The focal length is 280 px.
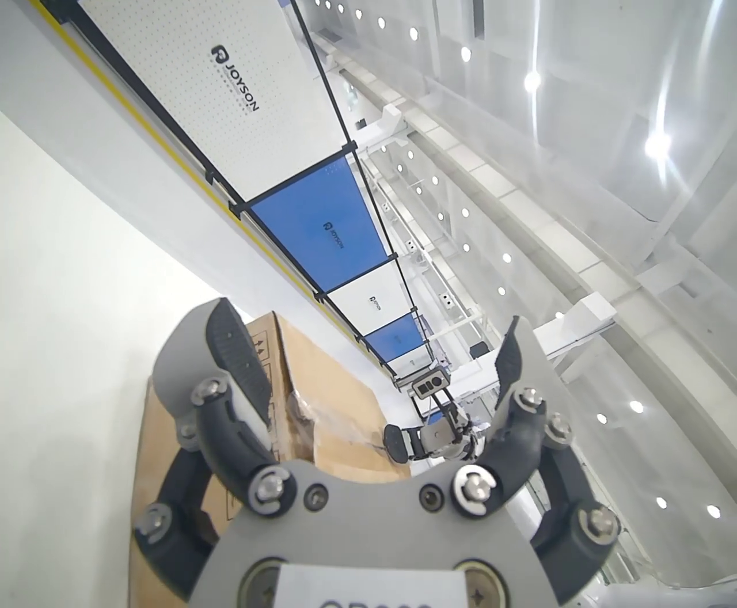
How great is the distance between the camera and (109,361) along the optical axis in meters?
0.260

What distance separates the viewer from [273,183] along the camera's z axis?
2262mm

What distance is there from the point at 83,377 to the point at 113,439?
0.061 m

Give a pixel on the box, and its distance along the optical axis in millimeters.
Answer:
[323, 398], 284 millimeters

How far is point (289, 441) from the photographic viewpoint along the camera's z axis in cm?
20.4

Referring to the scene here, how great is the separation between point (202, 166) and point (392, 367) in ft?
15.398

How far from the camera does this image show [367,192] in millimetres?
2619

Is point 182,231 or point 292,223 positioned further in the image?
point 292,223

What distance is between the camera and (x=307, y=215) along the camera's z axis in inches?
101.77

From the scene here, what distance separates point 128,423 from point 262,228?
2570 millimetres

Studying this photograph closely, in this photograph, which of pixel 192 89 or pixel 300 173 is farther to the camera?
pixel 300 173

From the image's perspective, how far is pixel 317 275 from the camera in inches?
126.68

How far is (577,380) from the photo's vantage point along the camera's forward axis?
6675mm

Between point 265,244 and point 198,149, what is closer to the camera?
point 198,149

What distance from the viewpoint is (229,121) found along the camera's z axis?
183.8cm

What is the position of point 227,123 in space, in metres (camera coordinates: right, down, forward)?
(-1.032, -1.252, 1.838)

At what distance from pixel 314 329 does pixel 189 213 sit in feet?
5.194

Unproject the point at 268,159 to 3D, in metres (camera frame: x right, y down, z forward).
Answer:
(-0.843, -1.130, 2.111)
